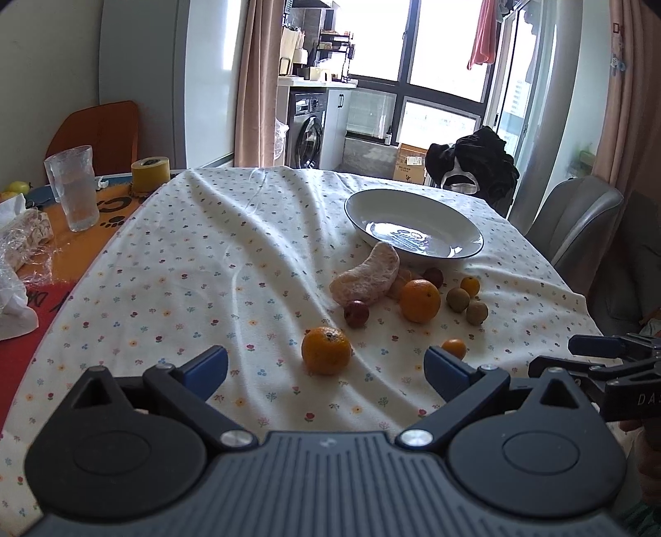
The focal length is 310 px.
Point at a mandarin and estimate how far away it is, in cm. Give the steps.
Pixel: (326, 350)
Opposite edges: (301, 351), (352, 351)
Size in pixels = 352 - 301 = 51 px
Actual size: about 4.0 cm
Distance = focal length * actual size / size in pixels = 310 * 4.0 / 51 = 24.3 cm
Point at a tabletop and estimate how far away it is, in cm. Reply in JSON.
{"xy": [186, 264], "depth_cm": 33.5}
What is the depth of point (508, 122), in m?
1.79
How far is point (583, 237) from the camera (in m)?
0.79
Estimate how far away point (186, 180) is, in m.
0.54
